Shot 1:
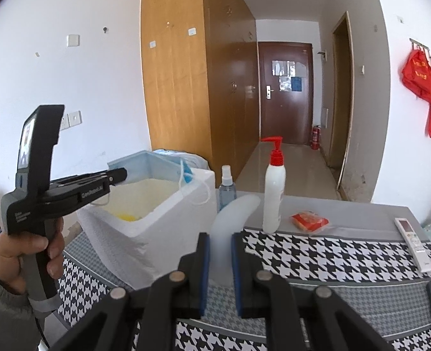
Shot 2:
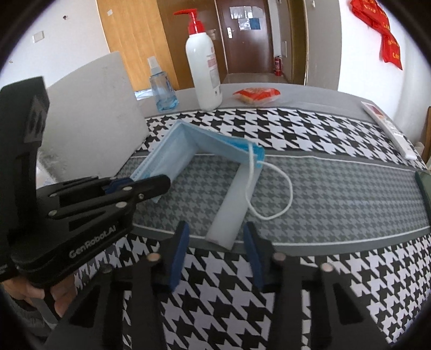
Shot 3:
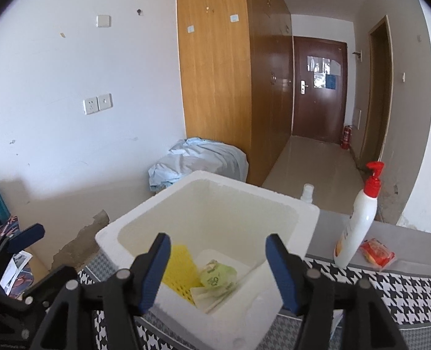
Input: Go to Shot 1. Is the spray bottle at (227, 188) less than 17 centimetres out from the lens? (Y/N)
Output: N
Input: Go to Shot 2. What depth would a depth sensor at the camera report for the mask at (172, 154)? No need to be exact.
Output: The camera is 17 centimetres from the mask at (172, 154).
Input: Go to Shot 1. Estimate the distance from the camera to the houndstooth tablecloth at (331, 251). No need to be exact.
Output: The depth is 32 centimetres.
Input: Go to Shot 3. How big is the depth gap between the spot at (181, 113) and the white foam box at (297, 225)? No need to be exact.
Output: Close to 134 centimetres.
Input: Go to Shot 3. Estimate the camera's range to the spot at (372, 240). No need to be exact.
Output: The spot at (372, 240) sits about 28 centimetres away.
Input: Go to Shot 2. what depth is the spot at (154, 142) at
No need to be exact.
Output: Approximately 25 centimetres.
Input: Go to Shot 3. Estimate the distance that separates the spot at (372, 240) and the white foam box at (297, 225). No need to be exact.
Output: They're about 30 centimetres apart.
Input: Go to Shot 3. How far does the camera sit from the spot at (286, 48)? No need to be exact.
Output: 217 centimetres or so.
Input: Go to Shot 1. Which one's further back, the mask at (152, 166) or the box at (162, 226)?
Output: Farther: the mask
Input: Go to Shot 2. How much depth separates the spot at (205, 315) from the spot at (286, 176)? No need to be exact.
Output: By about 7 centimetres.
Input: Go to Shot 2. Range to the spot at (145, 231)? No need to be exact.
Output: 15 centimetres from the camera.
